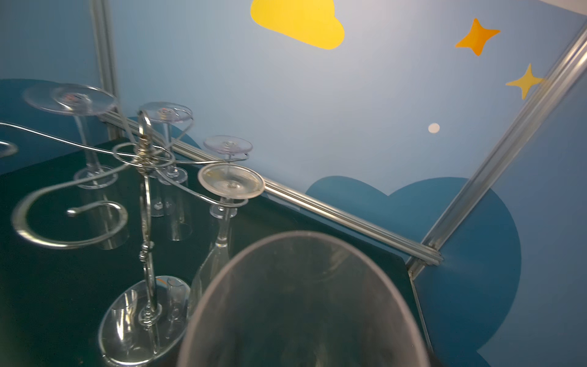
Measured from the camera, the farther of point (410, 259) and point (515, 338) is point (410, 259).
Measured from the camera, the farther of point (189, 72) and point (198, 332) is point (189, 72).
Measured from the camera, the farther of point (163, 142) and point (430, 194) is point (430, 194).
